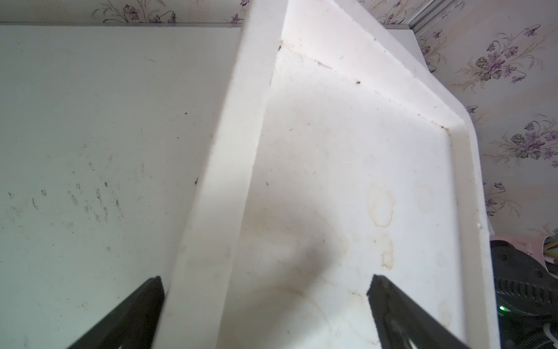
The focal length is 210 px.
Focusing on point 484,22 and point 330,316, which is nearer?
point 330,316

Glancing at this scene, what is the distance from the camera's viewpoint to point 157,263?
28.4 centimetres

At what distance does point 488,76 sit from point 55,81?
36.97 inches

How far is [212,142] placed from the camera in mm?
77

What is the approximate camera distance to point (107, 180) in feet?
0.908

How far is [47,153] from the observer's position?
25.6 cm

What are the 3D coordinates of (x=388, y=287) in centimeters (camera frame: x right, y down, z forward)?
(4.2, 4.1, 8.6)

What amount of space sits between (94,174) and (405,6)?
81.6 cm

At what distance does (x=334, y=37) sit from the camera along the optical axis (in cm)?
12.1

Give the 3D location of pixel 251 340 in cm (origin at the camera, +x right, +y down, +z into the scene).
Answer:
(-1.3, 7.2, 10.0)

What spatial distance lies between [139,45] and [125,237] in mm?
276

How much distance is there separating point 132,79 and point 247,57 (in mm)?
323

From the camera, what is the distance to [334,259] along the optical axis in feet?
0.416

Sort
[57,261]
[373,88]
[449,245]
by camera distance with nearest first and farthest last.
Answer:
[373,88]
[449,245]
[57,261]

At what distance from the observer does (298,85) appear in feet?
0.396

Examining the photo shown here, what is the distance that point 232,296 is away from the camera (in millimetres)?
97

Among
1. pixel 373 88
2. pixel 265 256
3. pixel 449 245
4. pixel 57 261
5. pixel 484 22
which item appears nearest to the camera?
pixel 265 256

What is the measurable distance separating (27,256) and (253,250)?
312 millimetres

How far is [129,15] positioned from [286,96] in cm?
38.7

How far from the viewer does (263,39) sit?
0.089 m

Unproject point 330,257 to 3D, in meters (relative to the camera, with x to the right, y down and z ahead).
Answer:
(0.029, 0.045, 0.125)

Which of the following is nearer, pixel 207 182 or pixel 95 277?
pixel 207 182

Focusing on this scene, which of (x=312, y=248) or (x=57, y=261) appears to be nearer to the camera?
(x=312, y=248)
